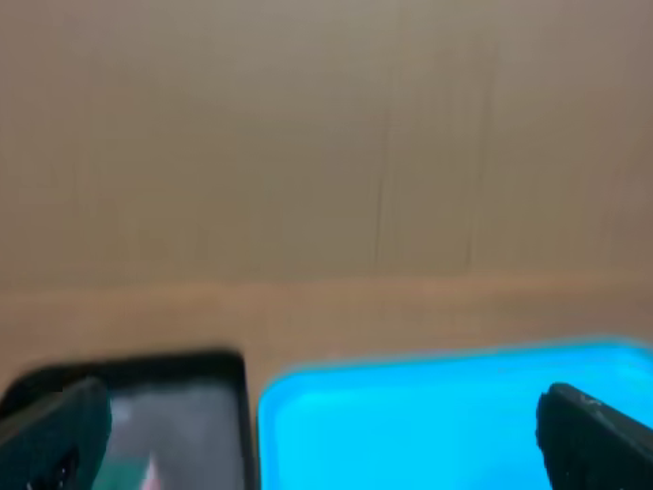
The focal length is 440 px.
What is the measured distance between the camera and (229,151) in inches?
22.81

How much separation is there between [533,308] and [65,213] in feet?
2.002

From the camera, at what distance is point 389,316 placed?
51.6 cm

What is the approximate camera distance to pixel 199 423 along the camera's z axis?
1.141 ft

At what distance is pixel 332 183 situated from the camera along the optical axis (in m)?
0.611

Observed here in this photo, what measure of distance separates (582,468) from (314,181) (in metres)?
0.546

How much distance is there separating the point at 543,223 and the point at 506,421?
1.301 feet

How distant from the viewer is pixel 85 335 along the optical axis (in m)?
0.466

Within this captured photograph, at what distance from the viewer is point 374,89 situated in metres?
0.577

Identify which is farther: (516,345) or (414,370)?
(516,345)

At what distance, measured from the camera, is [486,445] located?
0.336 metres

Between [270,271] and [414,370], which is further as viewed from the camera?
[270,271]

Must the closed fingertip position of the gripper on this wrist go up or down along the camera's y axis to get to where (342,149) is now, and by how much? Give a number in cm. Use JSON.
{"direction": "up", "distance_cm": 16.3}

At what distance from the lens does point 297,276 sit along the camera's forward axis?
606mm

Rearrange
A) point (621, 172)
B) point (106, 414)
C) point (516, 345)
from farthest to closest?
point (621, 172) → point (516, 345) → point (106, 414)

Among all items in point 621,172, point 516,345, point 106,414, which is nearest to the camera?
point 106,414

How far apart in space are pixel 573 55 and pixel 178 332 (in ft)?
2.016

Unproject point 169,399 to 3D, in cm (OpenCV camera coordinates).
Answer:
(-13.3, 13.1, 37.3)

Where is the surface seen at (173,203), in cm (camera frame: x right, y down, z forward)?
(-20.5, -5.6, 59.2)

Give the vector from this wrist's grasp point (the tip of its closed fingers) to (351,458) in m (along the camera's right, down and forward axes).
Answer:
(0.020, 0.123, 0.229)

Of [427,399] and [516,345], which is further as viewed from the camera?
[516,345]

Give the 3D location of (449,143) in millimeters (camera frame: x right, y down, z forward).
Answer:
(170, -141, 613)

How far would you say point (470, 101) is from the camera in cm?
59.7

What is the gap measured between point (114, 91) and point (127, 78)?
23mm

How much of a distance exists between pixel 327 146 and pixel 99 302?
34.7 centimetres

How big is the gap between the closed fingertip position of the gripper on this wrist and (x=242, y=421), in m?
0.284

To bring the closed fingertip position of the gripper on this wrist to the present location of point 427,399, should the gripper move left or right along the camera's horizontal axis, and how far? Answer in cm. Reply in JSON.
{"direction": "right", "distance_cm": 8.9}
